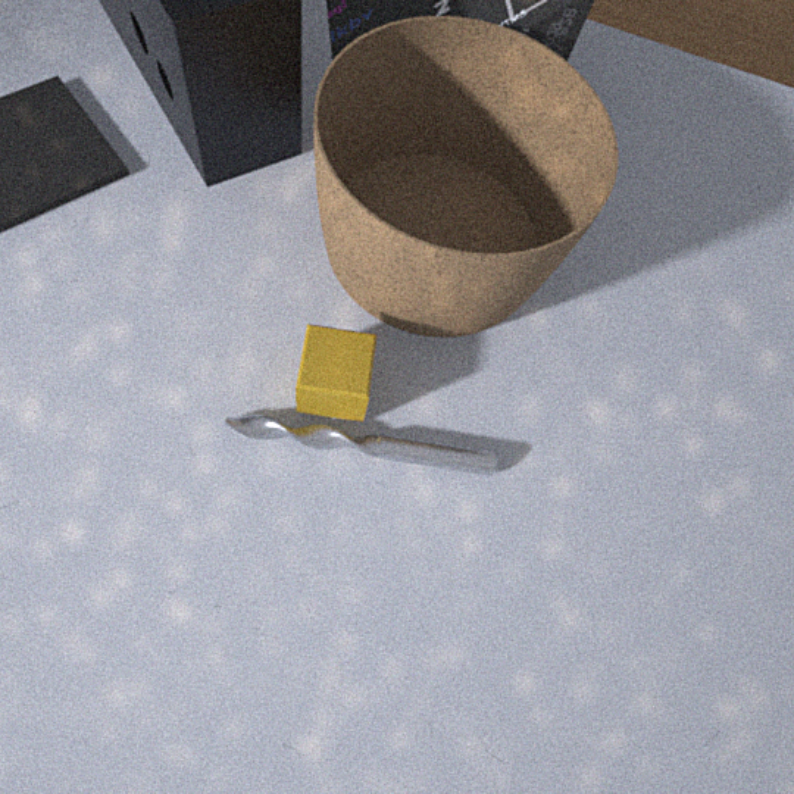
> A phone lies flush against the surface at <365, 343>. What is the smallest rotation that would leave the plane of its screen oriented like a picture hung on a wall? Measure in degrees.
~88 degrees.
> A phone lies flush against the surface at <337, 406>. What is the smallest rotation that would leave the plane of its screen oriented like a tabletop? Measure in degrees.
~90 degrees.
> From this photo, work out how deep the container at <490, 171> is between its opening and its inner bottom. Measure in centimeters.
~6.9 cm.
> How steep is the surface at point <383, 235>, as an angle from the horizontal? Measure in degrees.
~89 degrees.
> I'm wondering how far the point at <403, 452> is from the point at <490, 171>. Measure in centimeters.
~15.6 cm.
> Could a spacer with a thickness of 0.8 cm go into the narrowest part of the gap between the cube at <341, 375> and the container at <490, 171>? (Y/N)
Y.
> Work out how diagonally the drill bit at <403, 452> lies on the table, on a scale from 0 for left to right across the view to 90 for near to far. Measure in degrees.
~7 degrees.
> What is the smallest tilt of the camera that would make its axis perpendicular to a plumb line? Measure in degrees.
~66 degrees.
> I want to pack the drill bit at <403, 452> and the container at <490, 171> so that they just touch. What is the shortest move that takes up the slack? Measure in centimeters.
~4.9 cm.
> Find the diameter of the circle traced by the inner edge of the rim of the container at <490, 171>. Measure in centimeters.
~11.2 cm.
